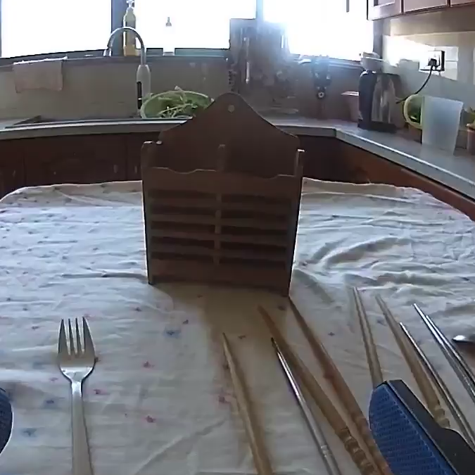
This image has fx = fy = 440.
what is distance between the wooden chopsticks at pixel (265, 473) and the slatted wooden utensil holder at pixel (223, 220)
approx. 9.4 inches
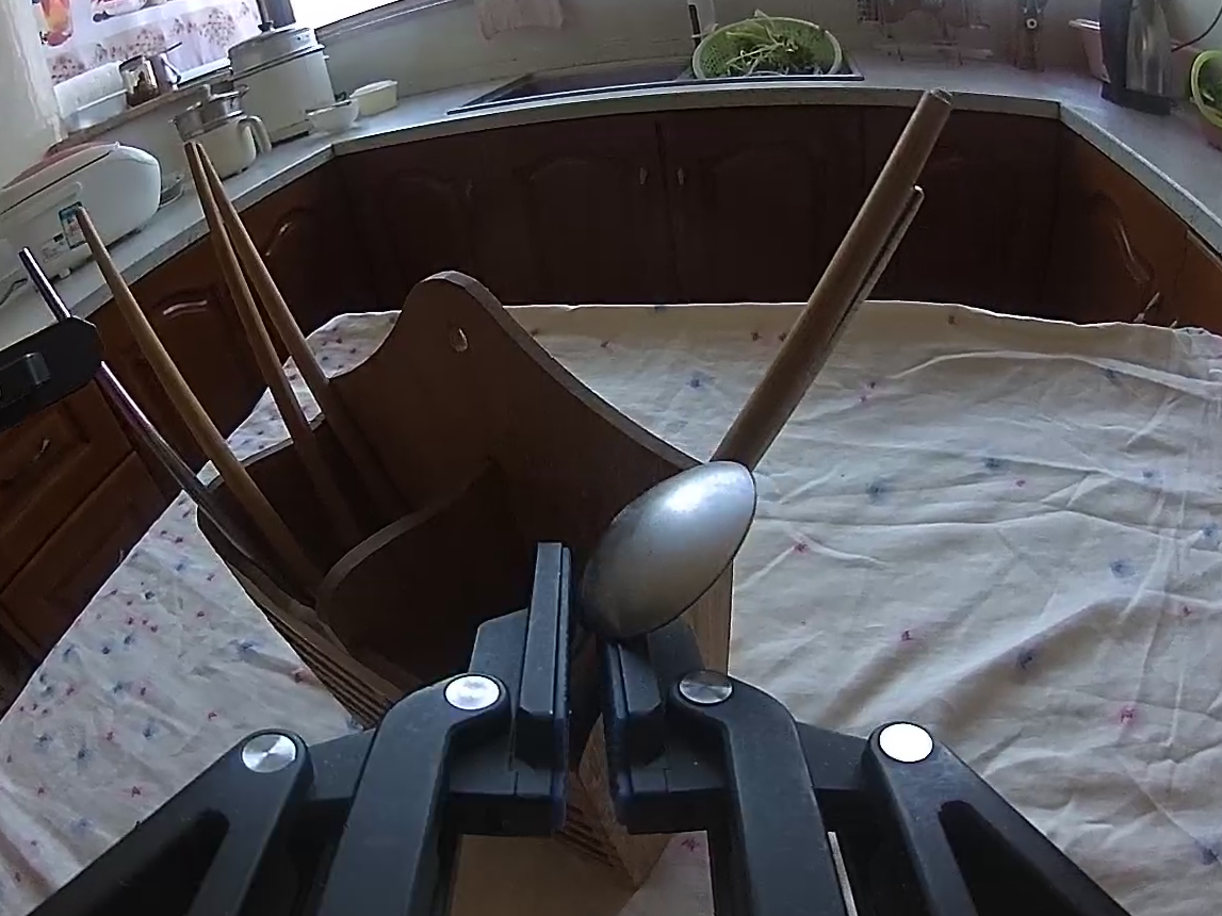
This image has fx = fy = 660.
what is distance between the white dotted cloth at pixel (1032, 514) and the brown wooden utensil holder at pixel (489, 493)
approx. 10.9 inches
